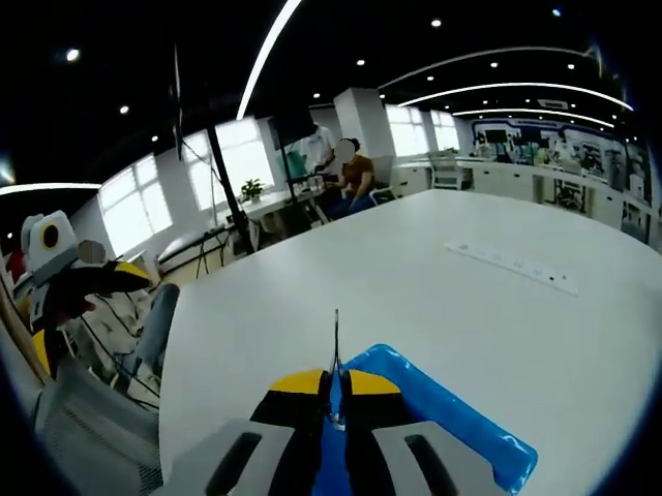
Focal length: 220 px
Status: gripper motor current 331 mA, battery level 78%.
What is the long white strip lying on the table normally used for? Powering several plugged-in devices
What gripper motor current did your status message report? 331 mA
How far apart are pixel <322, 186> and the container located at <455, 424> in real space, point to point (centimetres)? 222.3 cm
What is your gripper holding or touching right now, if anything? A thin, pointed metal object
Work out how far pixel <279, 284> is from pixel <424, 359>. I need it in centimetres. 31.2 cm
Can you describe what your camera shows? A gripper with yellow-and-black fingers holds a thin metal object above a blue tray on a large white table, with a white power strip further back and people in a bright office or lab beyond.
